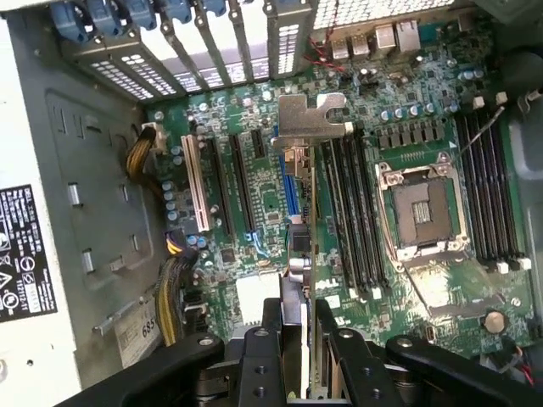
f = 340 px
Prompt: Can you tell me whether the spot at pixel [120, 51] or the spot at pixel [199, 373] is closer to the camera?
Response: The spot at pixel [199, 373]

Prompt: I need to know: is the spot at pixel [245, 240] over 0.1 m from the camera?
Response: Yep

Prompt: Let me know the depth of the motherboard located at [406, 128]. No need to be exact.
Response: Around 0.30 m

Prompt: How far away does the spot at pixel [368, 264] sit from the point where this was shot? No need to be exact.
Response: Around 0.30 m

